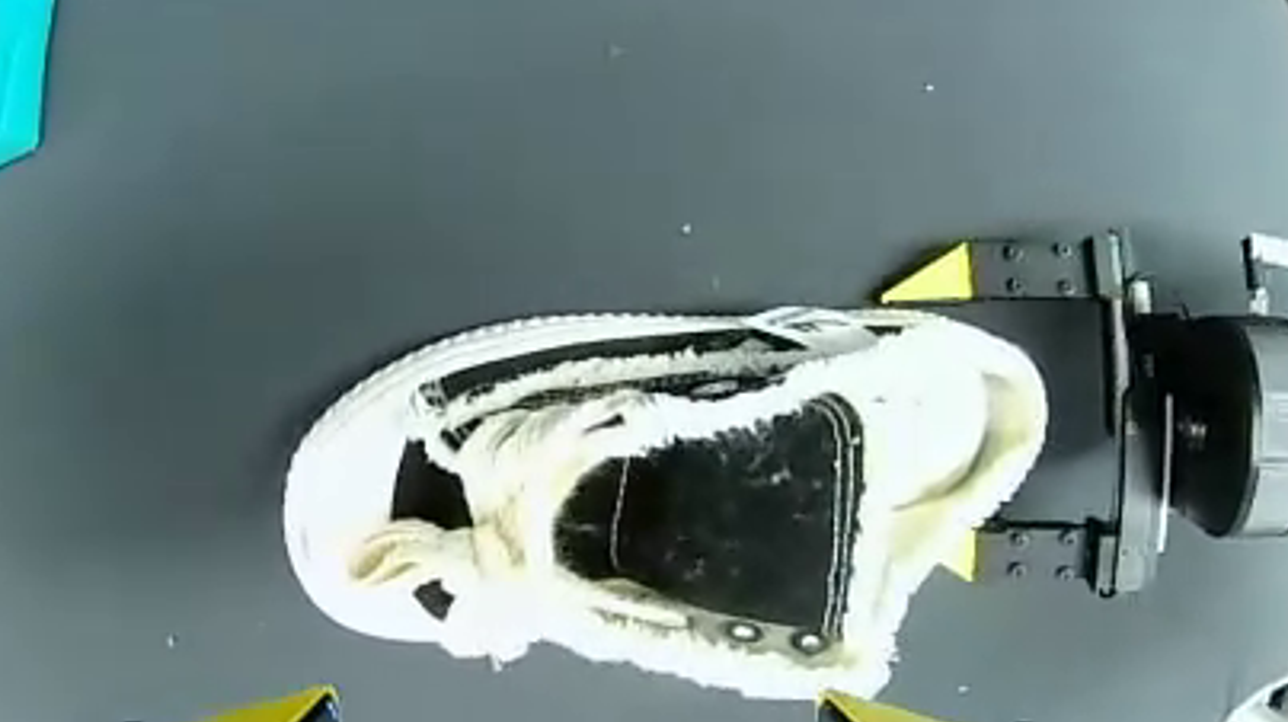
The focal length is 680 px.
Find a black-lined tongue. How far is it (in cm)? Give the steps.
Location: (736, 525)
Endpoints: (594, 470), (854, 522)
Apparent size = √((854 - 594)² + (522 - 470)²) = 265 px
Physical size ≈ 6.3 cm
Distance from the camera = focal length × physical size / apparent size = 680 × 6.3 / 265 = 16.2 cm
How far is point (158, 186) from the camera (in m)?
0.213
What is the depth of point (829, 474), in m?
0.148
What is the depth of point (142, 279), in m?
0.220
